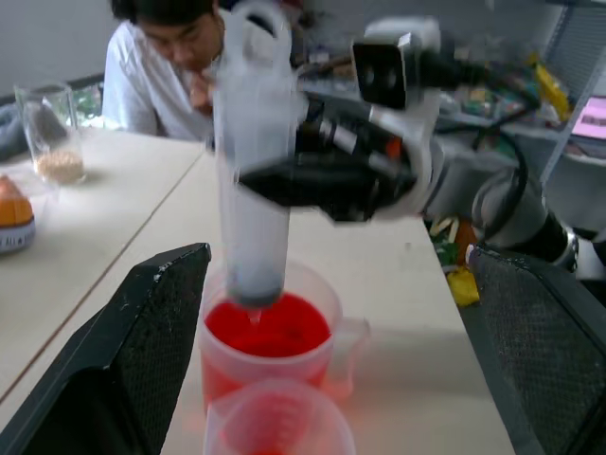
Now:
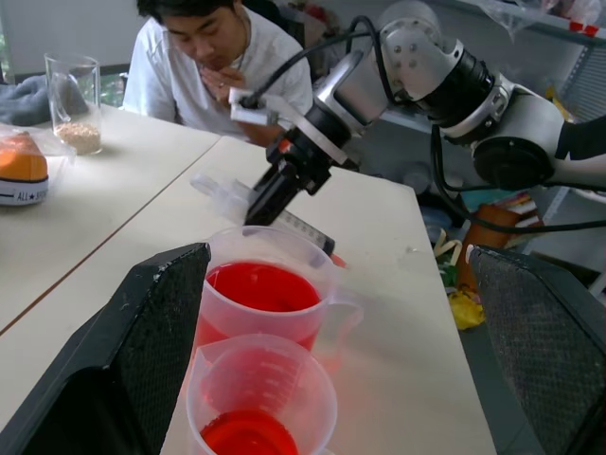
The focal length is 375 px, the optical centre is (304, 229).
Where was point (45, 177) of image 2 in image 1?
[31, 218]
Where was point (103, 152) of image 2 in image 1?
[87, 178]
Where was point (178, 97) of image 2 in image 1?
[158, 104]
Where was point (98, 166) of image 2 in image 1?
[84, 195]
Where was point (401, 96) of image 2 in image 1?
moved
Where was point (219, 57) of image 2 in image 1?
[197, 61]
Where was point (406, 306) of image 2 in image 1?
[412, 309]
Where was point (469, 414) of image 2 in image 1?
[484, 419]
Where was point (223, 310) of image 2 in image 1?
[230, 360]
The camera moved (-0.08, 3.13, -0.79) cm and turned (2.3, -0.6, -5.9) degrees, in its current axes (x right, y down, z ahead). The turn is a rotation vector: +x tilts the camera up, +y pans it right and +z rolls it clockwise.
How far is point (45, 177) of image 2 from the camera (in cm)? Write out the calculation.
Same point in image 1: (31, 218)
Lens distortion: small
Without the rotation = (31, 218) rotated by (-2.3, 0.6, 5.9) degrees = (39, 206)
Parallax in y = 206 − 177 = 29 px
Pixels from centre = 206 − 229 = -23 px
Depth = (focal length × move down − pixels from centre × move ahead) / parallax = (375 × 3.13 − (-23) × (-0.79)) / 29 = (1173.75 − 18.17) / 29 = 1155.58 / 29 = 39.8 cm
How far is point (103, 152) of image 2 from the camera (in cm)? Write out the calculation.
Same point in image 1: (87, 178)
Lens distortion: small
Without the rotation = (87, 178) rotated by (-2.3, 0.6, 5.9) degrees = (99, 172)
Parallax in y = 172 − 152 = 20 px
Pixels from centre = 172 − 229 = -57 px
Depth = (focal length × move down − pixels from centre × move ahead) / parallax = (375 × 3.13 − (-57) × (-0.79)) / 20 = (1173.75 − 45.03) / 20 = 1128.72 / 20 = 56.4 cm
